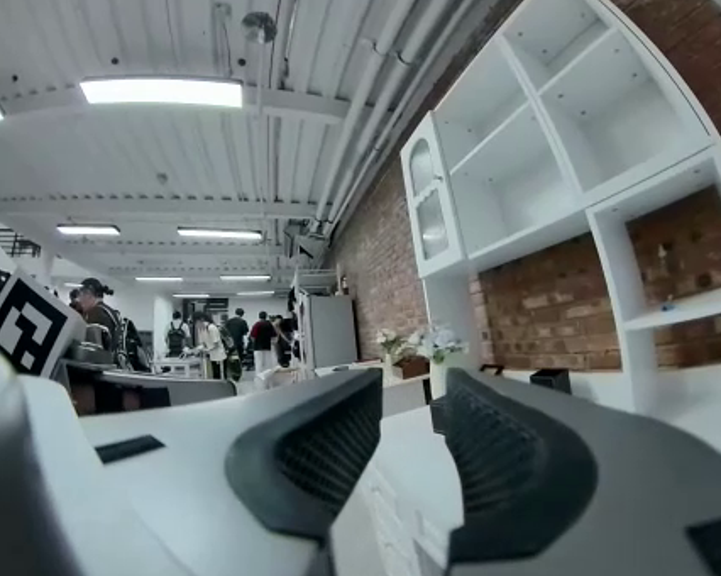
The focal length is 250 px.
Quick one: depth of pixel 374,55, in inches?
Close to 41.2 inches.

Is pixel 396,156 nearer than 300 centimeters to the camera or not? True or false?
true

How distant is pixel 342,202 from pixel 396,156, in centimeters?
About 104.8 centimeters apart.

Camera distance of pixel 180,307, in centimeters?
Pixel 180,307 sits about 448.7 centimeters away.

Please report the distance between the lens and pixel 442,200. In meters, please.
0.812 meters, roughly.

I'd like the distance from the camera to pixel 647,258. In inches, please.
About 16.4 inches from the camera.

